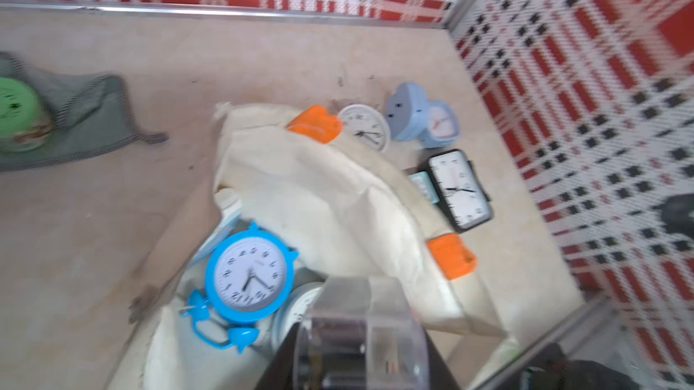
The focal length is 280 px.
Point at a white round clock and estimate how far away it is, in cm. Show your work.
Position in the image: (365, 123)
Opposite edges: (344, 108), (389, 140)
Size in the image = sqrt((389 - 344)^2 + (140 - 108)^2) = 55 px
Real size ≈ 9.8 cm
Distance from the camera = focal length * real size / size in the image = 280 * 9.8 / 55 = 49.9 cm
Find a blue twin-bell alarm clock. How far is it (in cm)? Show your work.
Position in the image: (250, 265)
Opposite edges: (207, 266), (275, 312)
Size in the image = sqrt((275 - 207)^2 + (312 - 266)^2) = 82 px
Real size ≈ 9.8 cm
Distance from the camera = focal length * real size / size in the image = 280 * 9.8 / 82 = 33.5 cm
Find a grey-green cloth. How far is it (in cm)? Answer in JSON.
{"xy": [87, 104], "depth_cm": 38.9}
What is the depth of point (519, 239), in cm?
59.9
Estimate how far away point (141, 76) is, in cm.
44.4
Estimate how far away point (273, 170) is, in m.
0.321
